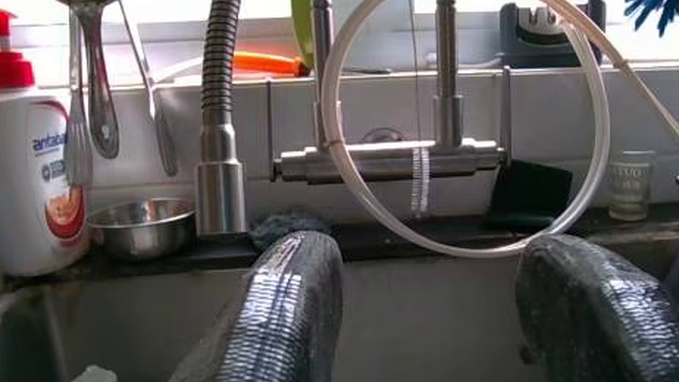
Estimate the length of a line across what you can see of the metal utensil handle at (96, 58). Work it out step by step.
True size ≈ 12.2 cm
Opposite edges: (91, 4), (107, 157)
Apparent size = √((107 - 91)² + (157 - 4)²) = 154 px
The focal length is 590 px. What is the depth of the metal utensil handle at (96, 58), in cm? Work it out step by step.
Depth = focal length · true size / apparent size = 590 · 12.2 / 154 = 46.7 cm
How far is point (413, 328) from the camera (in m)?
0.491
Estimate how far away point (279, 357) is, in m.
0.064
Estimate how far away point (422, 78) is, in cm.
49.5
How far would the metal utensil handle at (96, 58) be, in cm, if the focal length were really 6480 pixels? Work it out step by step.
Depth = focal length · true size / apparent size = 6480 · 12.2 / 154 = 513.4 cm
